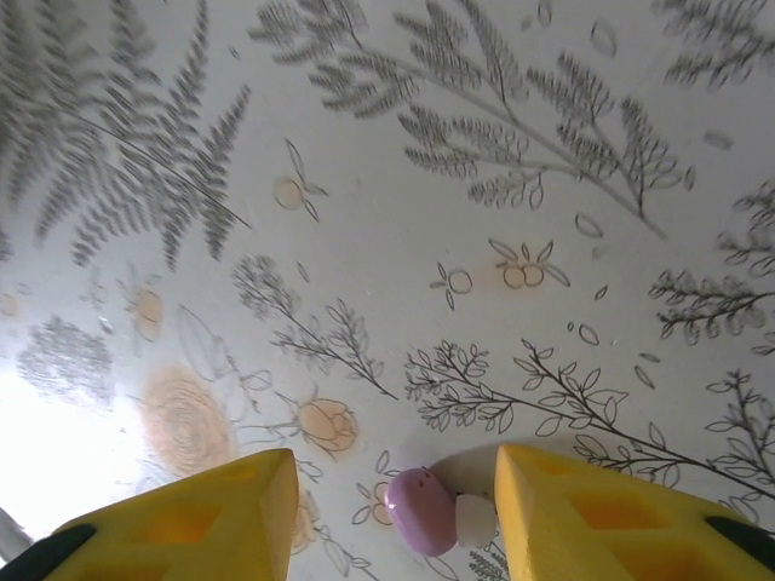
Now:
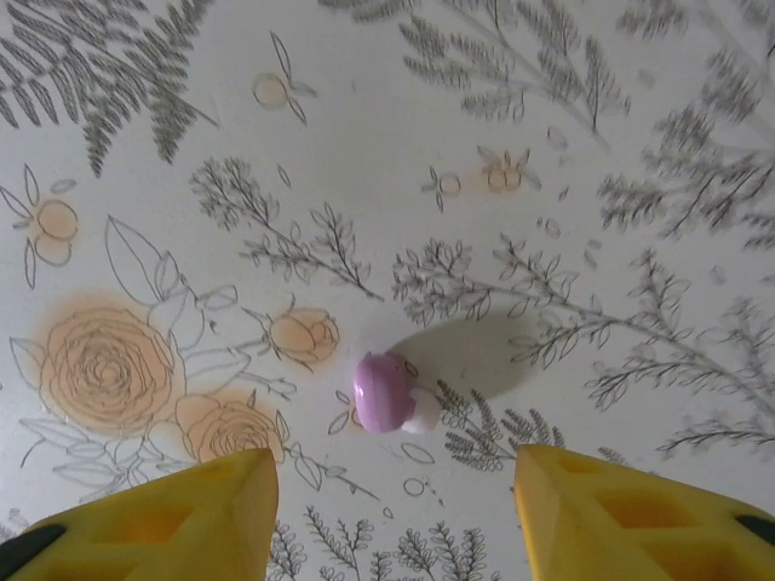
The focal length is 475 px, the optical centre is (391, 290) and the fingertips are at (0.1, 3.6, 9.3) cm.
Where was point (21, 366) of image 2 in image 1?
[134, 417]
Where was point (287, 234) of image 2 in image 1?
[308, 327]
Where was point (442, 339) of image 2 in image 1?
[462, 449]
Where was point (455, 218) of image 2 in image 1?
[468, 318]
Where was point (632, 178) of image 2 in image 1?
[704, 274]
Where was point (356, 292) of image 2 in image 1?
[371, 388]
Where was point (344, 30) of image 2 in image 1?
[347, 128]
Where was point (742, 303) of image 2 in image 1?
out of view
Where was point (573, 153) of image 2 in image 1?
[612, 242]
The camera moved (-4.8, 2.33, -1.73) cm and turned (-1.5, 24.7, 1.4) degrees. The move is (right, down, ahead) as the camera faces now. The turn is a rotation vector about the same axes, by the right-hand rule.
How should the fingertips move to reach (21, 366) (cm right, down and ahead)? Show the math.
In image 1: (134, 417)
Lens distortion: small
With the camera's turn undone = (134, 417) rotated by (1.5, -24.7, -1.4) degrees = (-231, 471)
Disparity in x = -231 - 21 = -252 px
Pixels from centre = -231 - 391 = -622 px
Depth = (focal length * move right - pixels from centre * move ahead) / disparity = (475 * (-4.8) - (-622) * (-1.73)) / (-252) = (-2280 - 1076.06) / (-252) = -3356.06 / (-252) = 13.3 cm
Right of the camera: about -10.5 cm
Down from the camera: about 2.2 cm
From the fingertips = (right, down, depth) - fingertips = (-10.5, 2.2, 13.3) - (0.1, 3.6, 9.3) = (-10.6, -1.4, 4.0) cm
Between the fingers? no
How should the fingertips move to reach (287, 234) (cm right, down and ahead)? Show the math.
In image 1: (308, 327)
Lens distortion: small
With the camera's turn undone = (308, 327) rotated by (1.5, -24.7, -1.4) degrees = (65, 326)
Disparity in x = 65 - 287 = -222 px
Pixels from centre = 65 - 391 = -326 px
Depth = (focal length * move right - pixels from centre * move ahead) / disparity = (475 * (-4.8) - (-326) * (-1.73)) / (-222) = (-2280 - 563.98) / (-222) = -2843.98 / (-222) = 12.8 cm
Right of the camera = (x - centre x) * depth / focal length = (287 - 391) * 12.8 / 475 = -2.8 cm
Down from the camera = (y - centre y) * depth / focal length = (234 - 290) * 12.8 / 475 = -1.5 cm
From the fingertips = (right, down, depth) - fingertips = (-2.8, -1.5, 12.8) - (0.1, 3.6, 9.3) = (-2.9, -5.1, 3.5) cm
Between the fingers? no
